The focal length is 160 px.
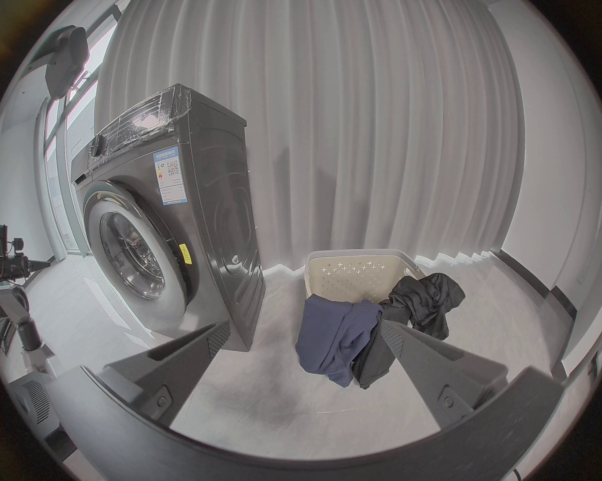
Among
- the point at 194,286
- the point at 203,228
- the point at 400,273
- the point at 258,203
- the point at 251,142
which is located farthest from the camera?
the point at 258,203

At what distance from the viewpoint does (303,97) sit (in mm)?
623

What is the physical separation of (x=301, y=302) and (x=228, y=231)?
546 mm

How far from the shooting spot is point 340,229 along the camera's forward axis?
895mm

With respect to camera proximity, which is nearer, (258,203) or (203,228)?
(203,228)

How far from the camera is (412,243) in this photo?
95.4 cm

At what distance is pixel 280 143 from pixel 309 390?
103.0 centimetres

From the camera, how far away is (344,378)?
398 mm

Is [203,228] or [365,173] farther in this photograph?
[365,173]

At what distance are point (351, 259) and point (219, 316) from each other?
0.491 metres

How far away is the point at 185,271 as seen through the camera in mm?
357

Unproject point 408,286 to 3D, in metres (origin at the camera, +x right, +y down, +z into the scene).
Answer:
(0.290, 0.125, 0.388)

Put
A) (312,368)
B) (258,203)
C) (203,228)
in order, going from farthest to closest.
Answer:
(258,203), (312,368), (203,228)

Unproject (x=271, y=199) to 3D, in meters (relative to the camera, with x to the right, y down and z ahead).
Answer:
(-0.163, -0.224, 0.888)

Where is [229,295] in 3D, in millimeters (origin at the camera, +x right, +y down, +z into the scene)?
(-209, 161, 441)

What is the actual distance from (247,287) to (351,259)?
40.8 cm

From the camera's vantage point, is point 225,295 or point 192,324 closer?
point 225,295

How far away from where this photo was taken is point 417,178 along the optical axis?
0.784m

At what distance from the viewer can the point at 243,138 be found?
1.757 ft

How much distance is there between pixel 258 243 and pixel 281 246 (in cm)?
14.5

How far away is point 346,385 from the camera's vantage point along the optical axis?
1.323ft

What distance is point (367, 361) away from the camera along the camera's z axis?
382 millimetres

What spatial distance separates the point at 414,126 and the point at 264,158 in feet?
2.642
